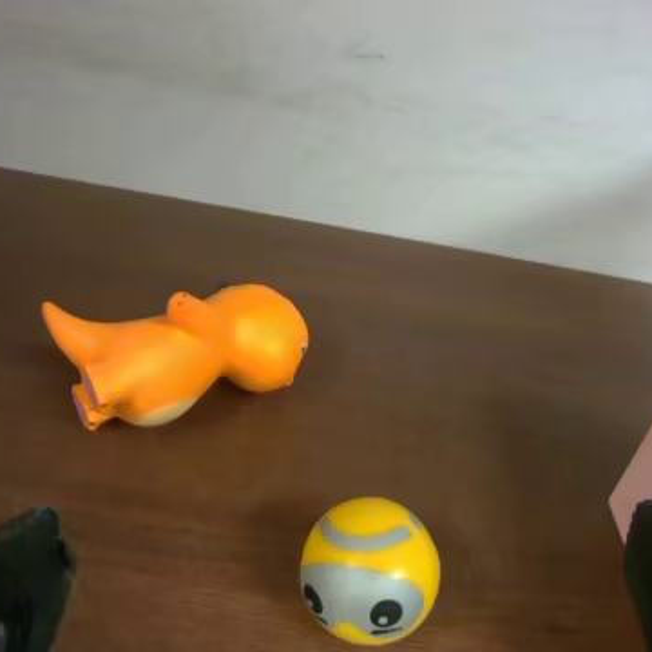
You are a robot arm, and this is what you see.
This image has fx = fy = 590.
the orange toy at (153,361) observed depth (centimeters): 30.6
required lateral move for the orange toy at (153,361): left
depth reading for the yellow ball toy at (370,567) (centimeters): 22.5
